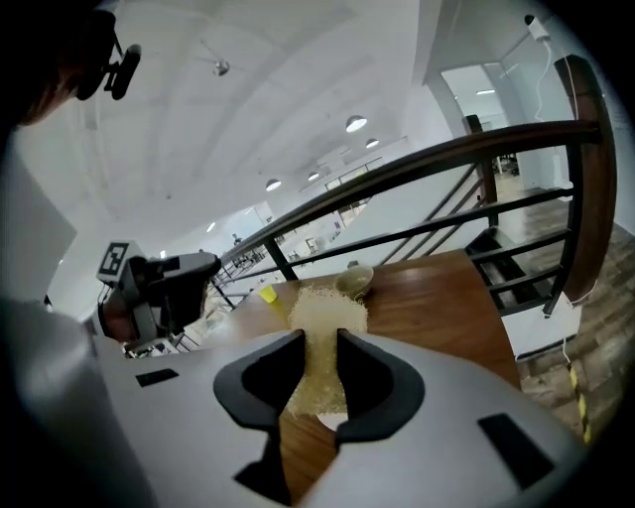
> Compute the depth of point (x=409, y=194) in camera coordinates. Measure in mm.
1702 millimetres
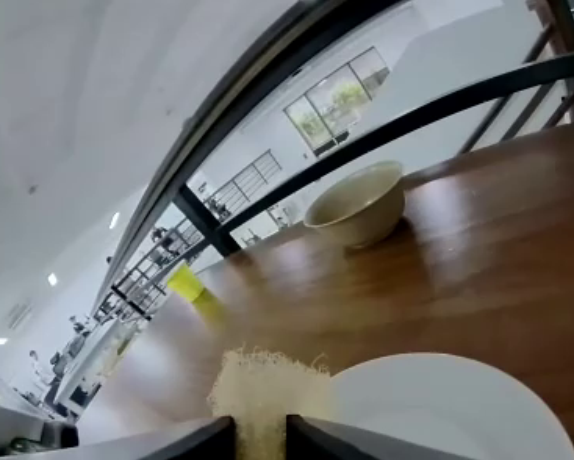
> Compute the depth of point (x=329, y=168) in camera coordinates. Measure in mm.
471 millimetres
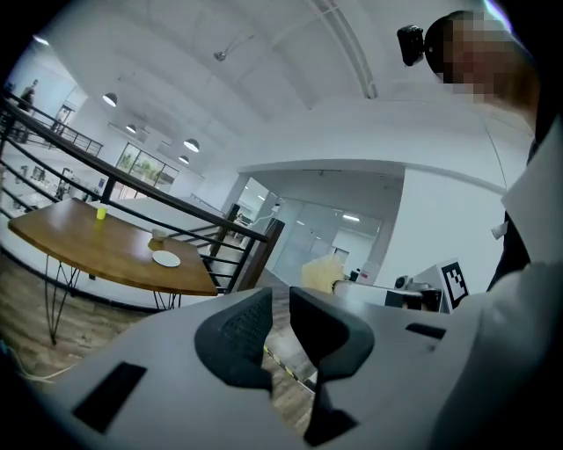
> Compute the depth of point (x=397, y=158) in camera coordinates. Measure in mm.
1042 millimetres
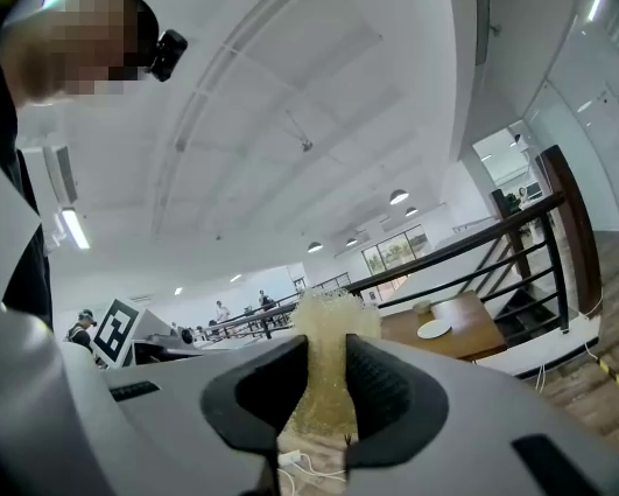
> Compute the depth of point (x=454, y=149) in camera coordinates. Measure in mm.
2251 millimetres
